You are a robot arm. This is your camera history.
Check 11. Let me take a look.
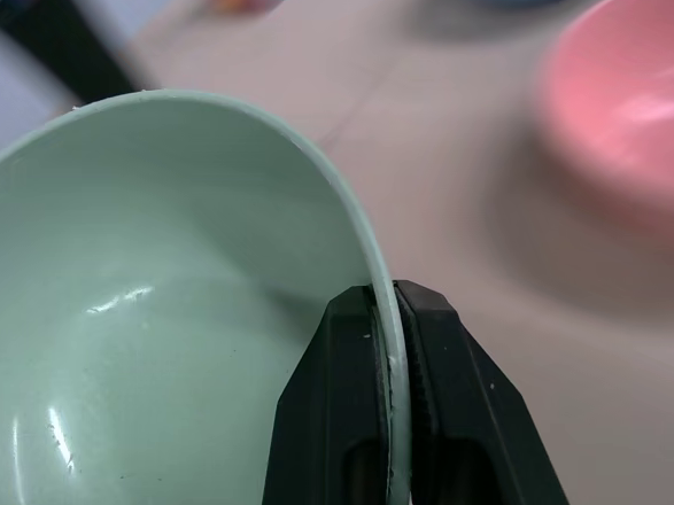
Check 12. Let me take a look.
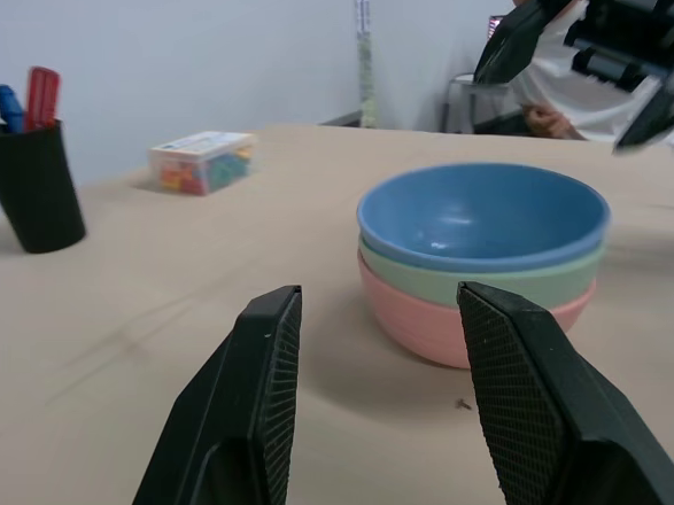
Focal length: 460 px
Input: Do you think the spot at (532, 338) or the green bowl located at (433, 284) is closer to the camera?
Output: spot at (532, 338)
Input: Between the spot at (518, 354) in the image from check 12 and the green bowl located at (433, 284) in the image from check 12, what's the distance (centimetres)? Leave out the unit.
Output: 14.5
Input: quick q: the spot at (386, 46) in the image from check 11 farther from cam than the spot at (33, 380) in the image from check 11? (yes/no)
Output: yes
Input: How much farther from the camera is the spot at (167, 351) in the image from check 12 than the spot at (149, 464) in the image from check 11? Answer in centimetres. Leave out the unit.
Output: 17.9
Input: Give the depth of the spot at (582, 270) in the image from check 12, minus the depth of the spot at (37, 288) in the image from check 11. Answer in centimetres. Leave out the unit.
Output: 7.8
